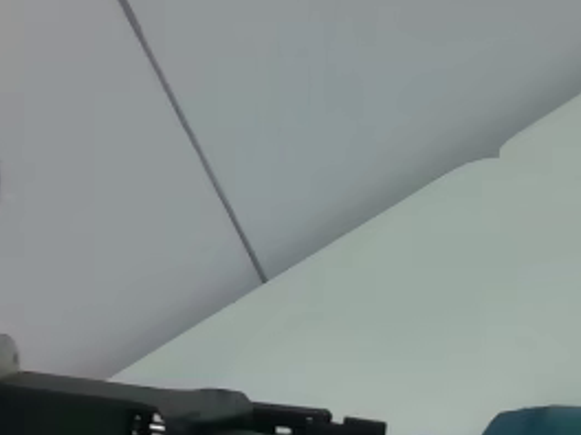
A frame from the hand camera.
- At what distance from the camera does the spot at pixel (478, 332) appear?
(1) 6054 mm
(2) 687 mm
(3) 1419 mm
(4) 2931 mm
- (2)
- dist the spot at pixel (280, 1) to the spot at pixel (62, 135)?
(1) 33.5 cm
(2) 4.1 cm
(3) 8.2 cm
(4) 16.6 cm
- (4)
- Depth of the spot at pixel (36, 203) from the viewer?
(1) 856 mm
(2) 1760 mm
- (1)
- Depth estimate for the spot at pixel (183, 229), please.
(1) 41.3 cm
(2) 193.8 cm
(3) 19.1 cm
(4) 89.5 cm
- (4)
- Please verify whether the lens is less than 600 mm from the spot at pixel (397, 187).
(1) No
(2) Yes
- (1)
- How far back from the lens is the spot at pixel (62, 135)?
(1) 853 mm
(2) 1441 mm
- (1)
